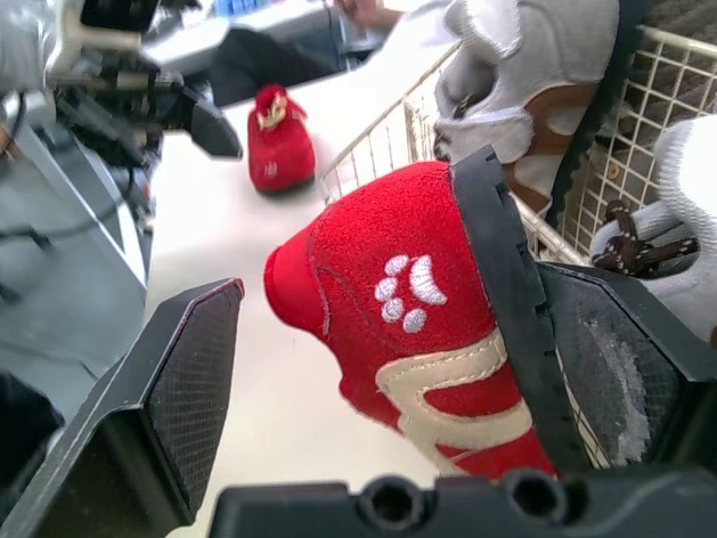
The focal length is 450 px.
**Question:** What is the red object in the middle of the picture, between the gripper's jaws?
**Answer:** It is a small red shoe with a white paw print on its side.

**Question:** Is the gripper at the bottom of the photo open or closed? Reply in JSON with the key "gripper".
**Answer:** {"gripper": "open"}

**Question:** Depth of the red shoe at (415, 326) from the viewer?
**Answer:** 0.118 meters

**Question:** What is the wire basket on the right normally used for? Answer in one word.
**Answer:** Storage

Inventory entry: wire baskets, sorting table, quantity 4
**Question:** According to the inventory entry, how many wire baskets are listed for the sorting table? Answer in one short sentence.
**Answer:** The entry lists 4 wire baskets.

